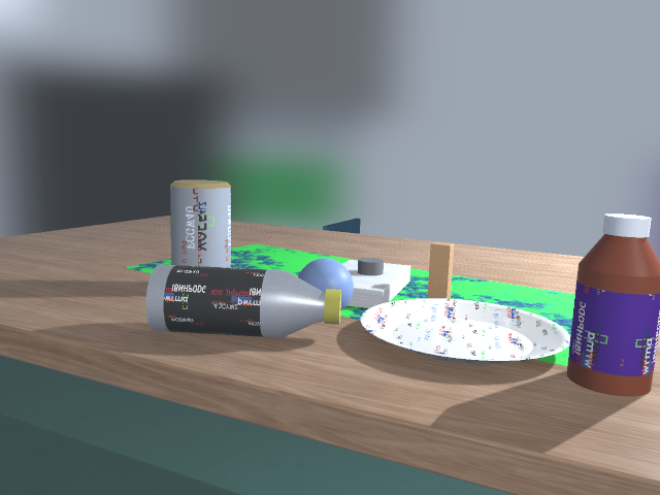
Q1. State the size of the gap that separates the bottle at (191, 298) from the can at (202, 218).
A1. 91 millimetres

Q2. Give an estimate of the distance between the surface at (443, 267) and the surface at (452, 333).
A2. 110 millimetres

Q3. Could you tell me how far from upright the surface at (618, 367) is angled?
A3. 0 deg

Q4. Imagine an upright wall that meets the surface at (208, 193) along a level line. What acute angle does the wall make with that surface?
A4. 1 deg

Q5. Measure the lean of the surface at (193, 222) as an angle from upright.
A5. 0 deg

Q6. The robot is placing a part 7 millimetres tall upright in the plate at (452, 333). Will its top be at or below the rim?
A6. yes

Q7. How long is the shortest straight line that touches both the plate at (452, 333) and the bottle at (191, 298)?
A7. 18 millimetres

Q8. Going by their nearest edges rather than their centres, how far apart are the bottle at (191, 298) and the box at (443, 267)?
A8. 149 millimetres

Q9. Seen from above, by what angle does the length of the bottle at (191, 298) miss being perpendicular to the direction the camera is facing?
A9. 4 deg

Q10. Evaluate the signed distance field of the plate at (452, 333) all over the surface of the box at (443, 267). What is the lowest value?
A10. 21 millimetres

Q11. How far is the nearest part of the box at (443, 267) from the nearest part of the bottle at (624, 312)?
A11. 183 millimetres

